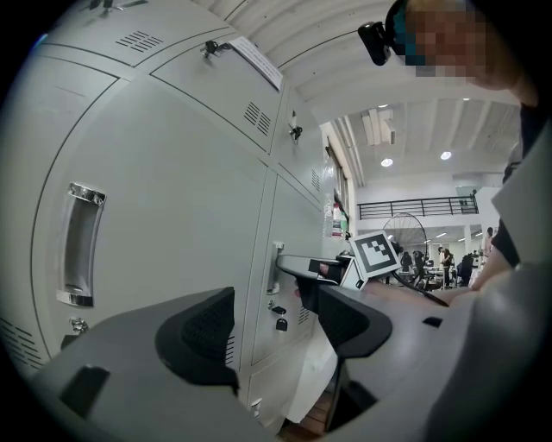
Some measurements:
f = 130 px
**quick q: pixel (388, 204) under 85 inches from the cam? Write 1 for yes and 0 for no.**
0

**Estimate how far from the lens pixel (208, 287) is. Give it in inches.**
5.9 inches

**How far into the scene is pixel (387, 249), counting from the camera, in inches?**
6.1 inches

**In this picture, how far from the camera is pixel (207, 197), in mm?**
160 millimeters

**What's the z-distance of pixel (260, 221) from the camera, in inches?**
9.1 inches

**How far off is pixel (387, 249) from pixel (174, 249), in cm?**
28.2 centimeters

